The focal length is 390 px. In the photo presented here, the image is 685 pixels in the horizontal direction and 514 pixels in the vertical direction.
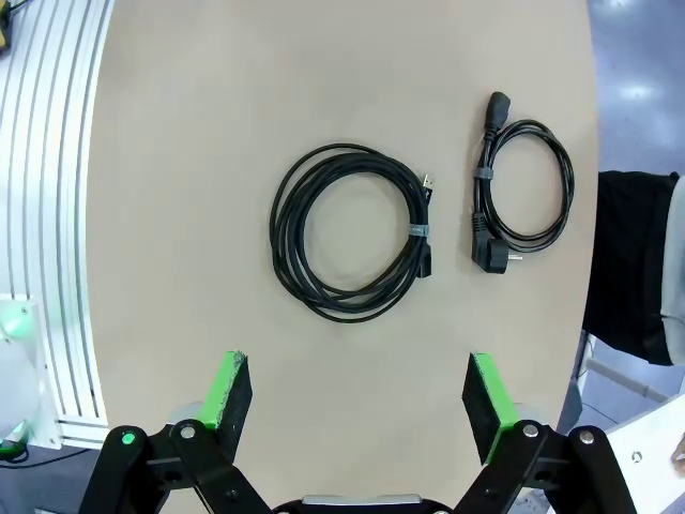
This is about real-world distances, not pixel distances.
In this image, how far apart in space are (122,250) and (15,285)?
27.7 centimetres

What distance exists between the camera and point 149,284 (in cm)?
32.1

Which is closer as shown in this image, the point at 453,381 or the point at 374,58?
the point at 374,58

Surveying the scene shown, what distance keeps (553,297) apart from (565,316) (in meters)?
0.041

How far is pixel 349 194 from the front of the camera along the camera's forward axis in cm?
35.4

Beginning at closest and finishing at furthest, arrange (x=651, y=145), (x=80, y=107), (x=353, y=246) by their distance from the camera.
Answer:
1. (x=353, y=246)
2. (x=80, y=107)
3. (x=651, y=145)

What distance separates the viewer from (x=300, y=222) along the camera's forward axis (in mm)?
325

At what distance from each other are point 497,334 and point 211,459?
1.335 feet

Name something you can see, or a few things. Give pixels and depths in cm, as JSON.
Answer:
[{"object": "smaller coil", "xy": [480, 203], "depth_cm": 37.9}, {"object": "larger coil", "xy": [280, 229], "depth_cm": 33.6}]

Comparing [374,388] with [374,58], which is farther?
[374,388]

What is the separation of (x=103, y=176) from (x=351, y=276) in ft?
0.833

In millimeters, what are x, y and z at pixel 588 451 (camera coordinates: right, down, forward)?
(64, 49, 79)

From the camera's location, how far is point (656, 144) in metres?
1.659

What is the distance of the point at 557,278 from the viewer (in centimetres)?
43.9

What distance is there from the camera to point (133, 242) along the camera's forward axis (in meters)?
0.311

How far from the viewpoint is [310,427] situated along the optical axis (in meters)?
0.384

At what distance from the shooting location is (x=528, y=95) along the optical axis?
388mm

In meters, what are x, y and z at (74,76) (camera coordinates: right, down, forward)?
(-0.362, -0.254, 0.379)
